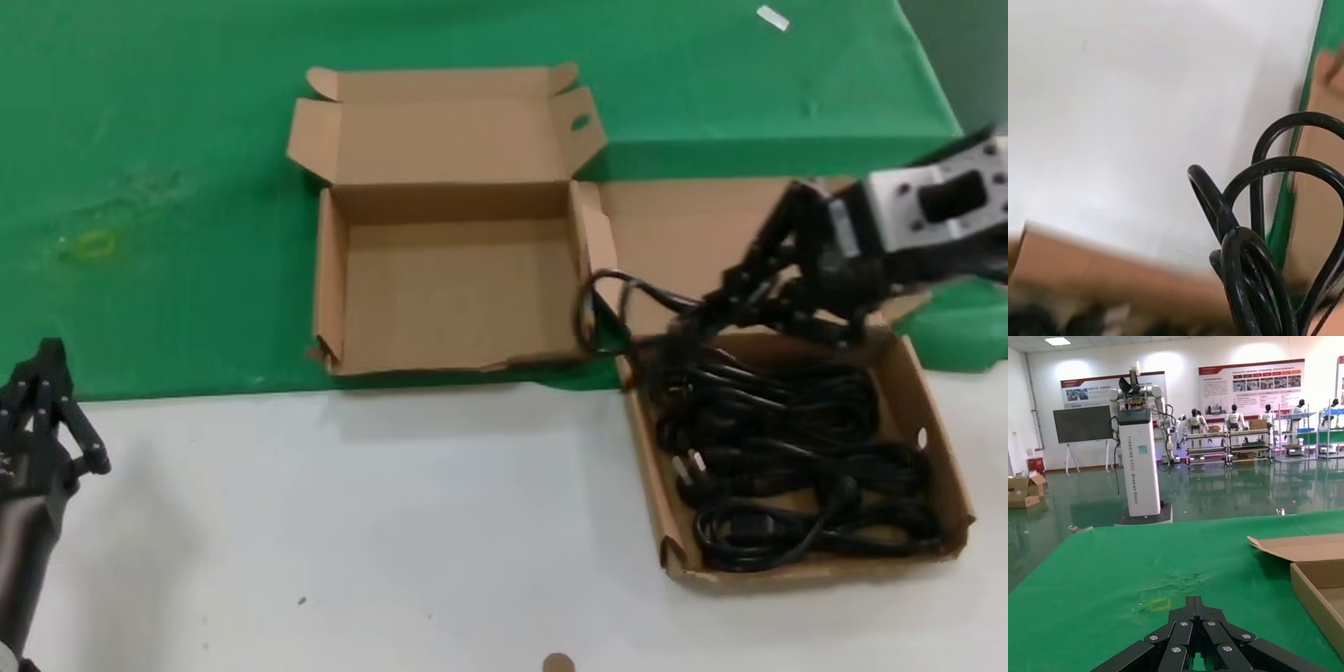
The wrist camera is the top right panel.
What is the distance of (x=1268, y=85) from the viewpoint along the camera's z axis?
18.32 inches

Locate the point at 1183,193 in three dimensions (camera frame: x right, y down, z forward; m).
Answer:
(0.008, 0.022, 0.398)

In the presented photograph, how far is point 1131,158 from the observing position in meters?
0.399

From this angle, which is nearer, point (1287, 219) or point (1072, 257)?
point (1072, 257)

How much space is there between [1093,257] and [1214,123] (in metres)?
0.185

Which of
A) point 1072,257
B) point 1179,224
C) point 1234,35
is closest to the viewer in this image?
point 1072,257

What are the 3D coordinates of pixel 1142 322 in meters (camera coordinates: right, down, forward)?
(-0.024, 0.113, 0.335)

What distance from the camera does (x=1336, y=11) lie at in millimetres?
528

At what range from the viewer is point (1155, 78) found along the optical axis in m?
0.435

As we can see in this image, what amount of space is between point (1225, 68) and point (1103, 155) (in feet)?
0.506

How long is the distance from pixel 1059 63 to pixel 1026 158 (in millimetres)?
93

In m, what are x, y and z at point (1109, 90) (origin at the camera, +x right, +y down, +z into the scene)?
(-0.056, -0.067, 0.419)

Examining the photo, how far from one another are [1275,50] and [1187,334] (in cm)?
30.7

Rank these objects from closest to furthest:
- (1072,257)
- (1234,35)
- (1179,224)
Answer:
(1072,257), (1179,224), (1234,35)

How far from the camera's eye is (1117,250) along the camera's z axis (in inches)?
14.42

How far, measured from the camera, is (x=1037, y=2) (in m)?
0.435

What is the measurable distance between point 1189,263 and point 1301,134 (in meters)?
0.152

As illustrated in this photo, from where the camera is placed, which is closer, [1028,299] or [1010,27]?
[1028,299]

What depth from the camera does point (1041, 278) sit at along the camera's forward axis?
32.0 centimetres

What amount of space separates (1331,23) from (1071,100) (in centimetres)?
31.1

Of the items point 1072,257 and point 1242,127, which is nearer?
point 1072,257

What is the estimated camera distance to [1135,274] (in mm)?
311

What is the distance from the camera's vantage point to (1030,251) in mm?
304
